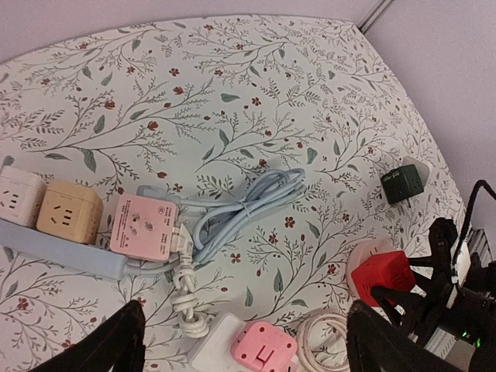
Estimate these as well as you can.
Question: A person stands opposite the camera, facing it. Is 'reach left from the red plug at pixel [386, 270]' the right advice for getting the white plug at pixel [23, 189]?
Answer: no

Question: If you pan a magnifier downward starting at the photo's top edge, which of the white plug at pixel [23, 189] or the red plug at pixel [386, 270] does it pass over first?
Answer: the white plug

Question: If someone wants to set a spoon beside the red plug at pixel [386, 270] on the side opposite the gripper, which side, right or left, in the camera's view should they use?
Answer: right

